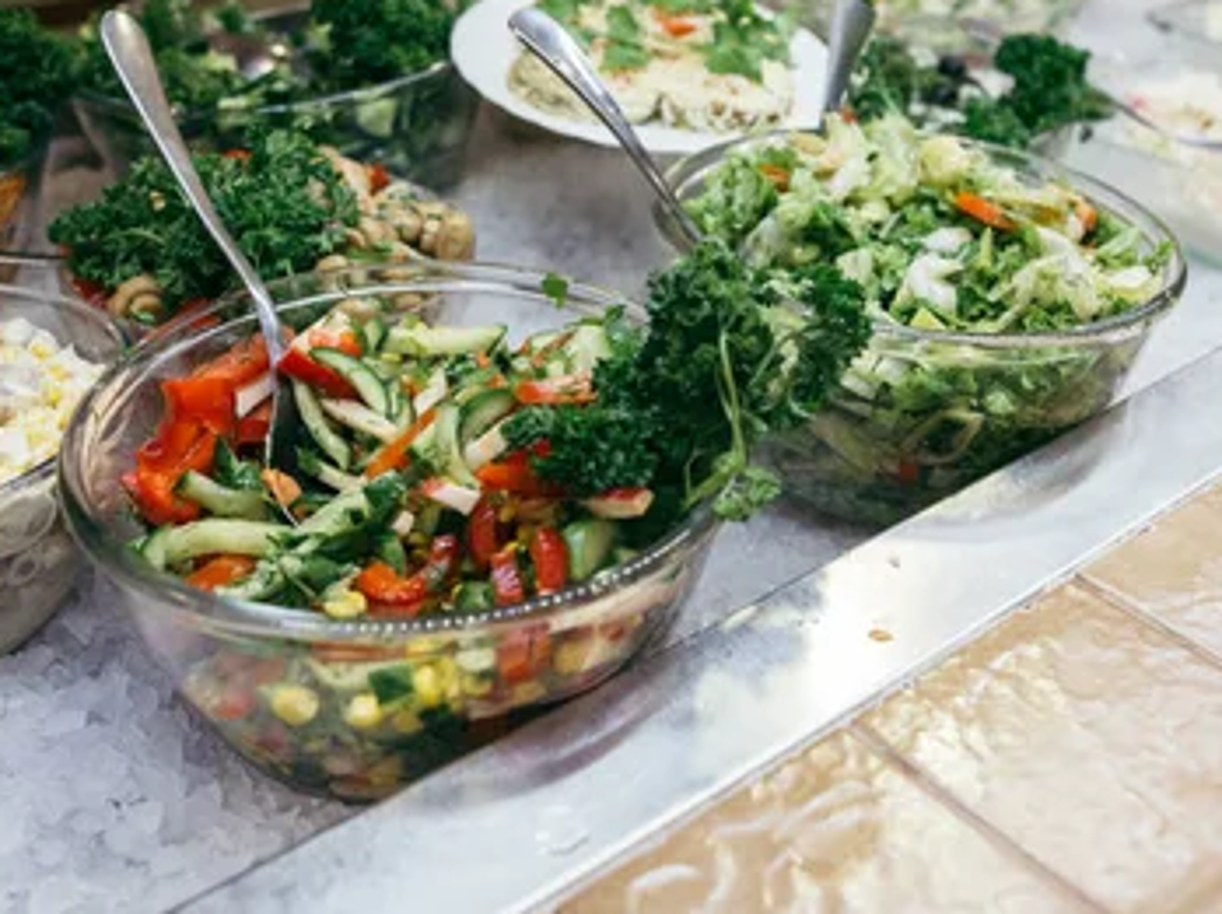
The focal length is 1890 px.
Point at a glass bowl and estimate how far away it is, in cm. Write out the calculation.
Location: (362, 663)
Edges: (61, 467), (614, 670)
Apparent size = √((614 − 61)² + (670 − 467)²) = 589 px
Actual size ≈ 20.9 cm
Distance = focal length × actual size / apparent size = 1890 × 20.9 / 589 = 67.1 cm
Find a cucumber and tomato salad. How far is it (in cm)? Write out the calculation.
Location: (376, 471)
Edges: (124, 478), (649, 492)
Apparent size = √((649 − 124)² + (492 − 478)²) = 525 px
Actual size ≈ 20.3 cm
Distance = focal length × actual size / apparent size = 1890 × 20.3 / 525 = 73.1 cm
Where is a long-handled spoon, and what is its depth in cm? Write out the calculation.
Location: (187, 176)
Edges: (110, 12), (274, 449)
Apparent size = √((274 − 110)² + (449 − 12)²) = 467 px
Actual size ≈ 21.7 cm
Distance = focal length × actual size / apparent size = 1890 × 21.7 / 467 = 87.8 cm
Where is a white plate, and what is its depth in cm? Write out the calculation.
Location: (502, 54)
Edges: (453, 57), (821, 113)
Apparent size = √((821 − 453)² + (113 − 57)²) = 372 px
Actual size ≈ 22.4 cm
Distance = focal length × actual size / apparent size = 1890 × 22.4 / 372 = 113.8 cm
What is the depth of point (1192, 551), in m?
0.778
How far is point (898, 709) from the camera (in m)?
0.692
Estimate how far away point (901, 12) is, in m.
1.305
